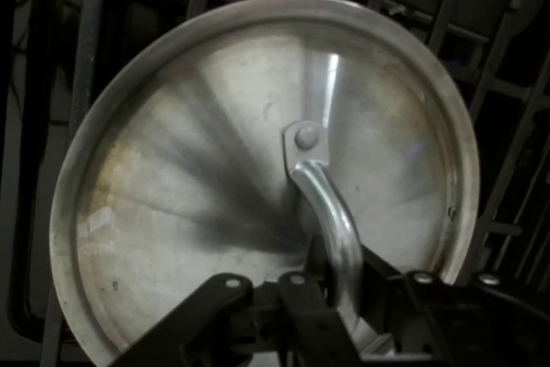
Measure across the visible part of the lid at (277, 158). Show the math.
True span ≈ 17.6 cm
Endpoints: (52, 214), (466, 111)
Span in the image = √((466 - 52)² + (214 - 111)²) = 427 px
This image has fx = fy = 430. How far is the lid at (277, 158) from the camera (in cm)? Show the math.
Depth = focal length · true span / span in the image = 430 · 17.6 / 427 = 17.7 cm
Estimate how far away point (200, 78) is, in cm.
15.6
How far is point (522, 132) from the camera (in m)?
0.332
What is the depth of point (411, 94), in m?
0.185
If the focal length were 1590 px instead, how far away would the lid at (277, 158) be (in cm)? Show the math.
Depth = focal length · true span / span in the image = 1590 · 17.6 / 427 = 65.5 cm
